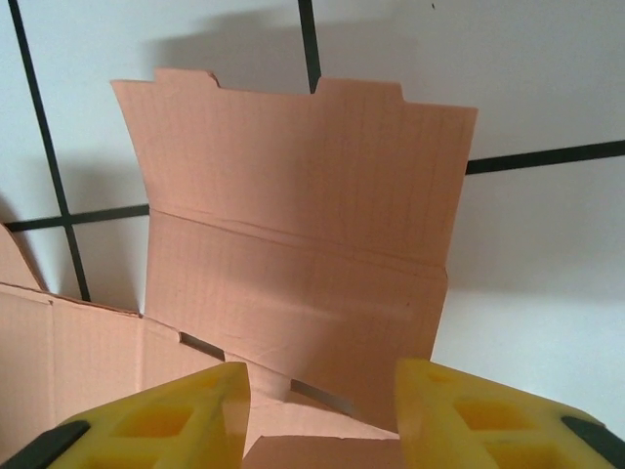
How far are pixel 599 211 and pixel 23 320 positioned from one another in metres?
0.208

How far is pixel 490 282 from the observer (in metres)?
0.112

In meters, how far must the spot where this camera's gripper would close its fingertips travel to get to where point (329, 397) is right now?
0.035

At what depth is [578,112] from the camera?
99 millimetres

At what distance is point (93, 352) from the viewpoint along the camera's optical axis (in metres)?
0.152

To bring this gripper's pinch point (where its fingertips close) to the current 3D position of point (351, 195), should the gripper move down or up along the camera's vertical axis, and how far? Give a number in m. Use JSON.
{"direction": "up", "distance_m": 0.046}

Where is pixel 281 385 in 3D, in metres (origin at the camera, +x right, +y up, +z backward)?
(-0.010, -0.048, -0.127)

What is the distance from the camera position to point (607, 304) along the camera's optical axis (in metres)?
0.106

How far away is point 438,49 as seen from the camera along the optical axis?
10.3 centimetres

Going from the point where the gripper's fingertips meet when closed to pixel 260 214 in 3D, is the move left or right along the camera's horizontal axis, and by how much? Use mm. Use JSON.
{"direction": "left", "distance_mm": 18}

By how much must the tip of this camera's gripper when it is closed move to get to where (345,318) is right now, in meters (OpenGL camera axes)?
(0.008, 0.011, -0.023)

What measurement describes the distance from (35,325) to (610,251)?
0.204 m

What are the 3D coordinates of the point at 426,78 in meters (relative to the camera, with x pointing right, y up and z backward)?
(0.031, 0.044, -0.105)

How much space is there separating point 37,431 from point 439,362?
0.573ft

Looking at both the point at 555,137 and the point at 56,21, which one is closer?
the point at 555,137

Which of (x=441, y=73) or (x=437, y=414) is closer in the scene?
(x=437, y=414)

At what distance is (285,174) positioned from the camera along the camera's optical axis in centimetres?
11.4

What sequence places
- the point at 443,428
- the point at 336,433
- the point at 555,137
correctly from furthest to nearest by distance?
the point at 336,433 → the point at 555,137 → the point at 443,428

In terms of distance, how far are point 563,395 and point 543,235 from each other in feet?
0.161

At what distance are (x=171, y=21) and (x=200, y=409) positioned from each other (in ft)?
0.370

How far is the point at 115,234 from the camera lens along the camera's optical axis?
139mm

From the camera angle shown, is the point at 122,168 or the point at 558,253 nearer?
the point at 558,253

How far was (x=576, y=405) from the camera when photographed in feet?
0.372

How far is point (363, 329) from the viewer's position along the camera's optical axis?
115 millimetres

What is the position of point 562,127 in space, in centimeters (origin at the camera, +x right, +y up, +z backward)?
(6.6, 2.9, -10.0)

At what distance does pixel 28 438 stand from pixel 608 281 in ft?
0.760

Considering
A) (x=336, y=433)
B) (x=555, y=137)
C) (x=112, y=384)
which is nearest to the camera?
(x=555, y=137)
